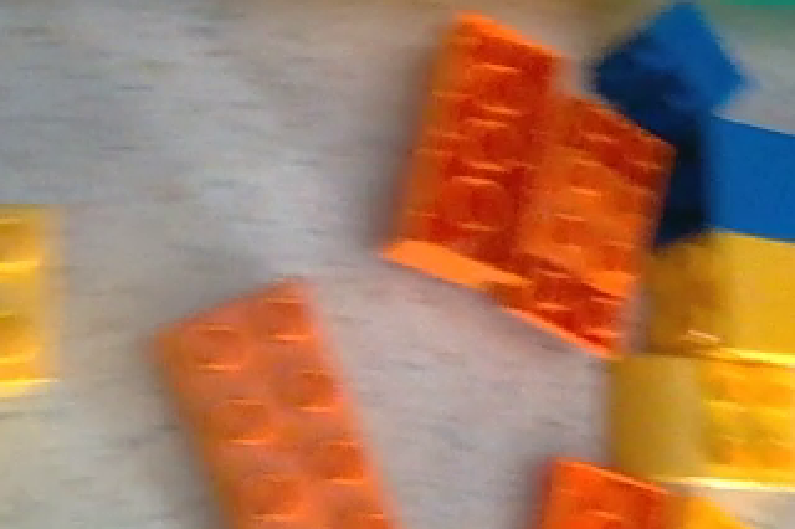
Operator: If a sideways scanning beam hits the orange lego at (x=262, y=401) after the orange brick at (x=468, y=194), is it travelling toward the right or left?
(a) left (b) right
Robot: (a) left
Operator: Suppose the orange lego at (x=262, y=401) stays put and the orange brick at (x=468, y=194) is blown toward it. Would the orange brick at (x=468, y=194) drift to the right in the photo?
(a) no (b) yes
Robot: (a) no
